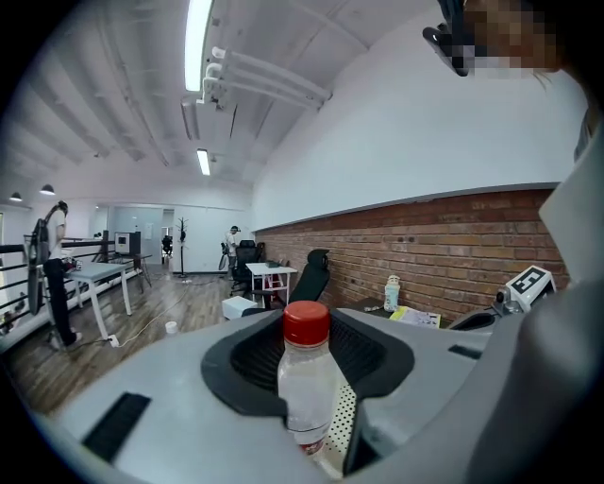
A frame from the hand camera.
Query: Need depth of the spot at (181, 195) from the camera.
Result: Roughly 346.2 cm from the viewpoint.
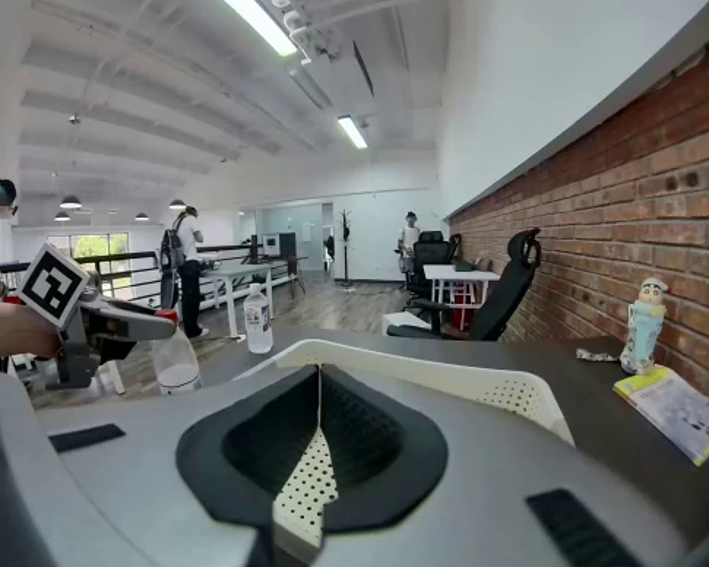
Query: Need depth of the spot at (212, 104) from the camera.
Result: Roughly 259.8 cm from the viewpoint.
